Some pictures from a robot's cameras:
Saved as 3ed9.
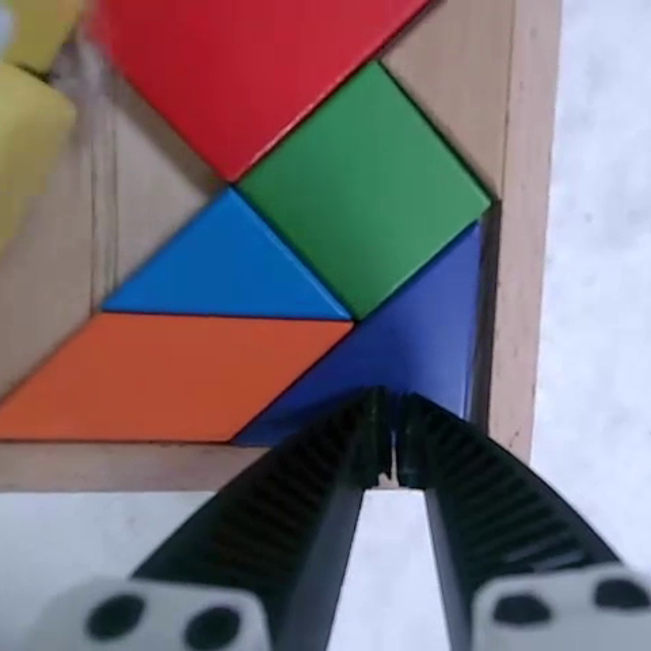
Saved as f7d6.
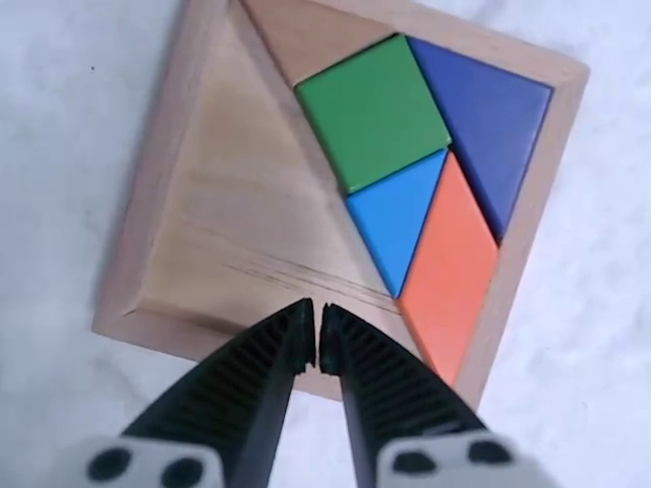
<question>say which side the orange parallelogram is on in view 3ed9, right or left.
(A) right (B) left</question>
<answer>(B) left</answer>
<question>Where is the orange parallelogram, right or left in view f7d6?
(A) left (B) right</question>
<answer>(B) right</answer>
